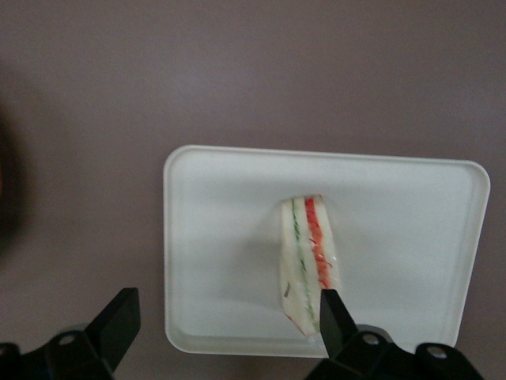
Operator: Which side would I find the tray at (x=213, y=237) on relative to my fingers, left or right?
Robot: left
Operator: What's the along-axis gap between the gripper tips and the tray at (x=213, y=237)? [inches] Leave out the unit.
Robot: 8.1
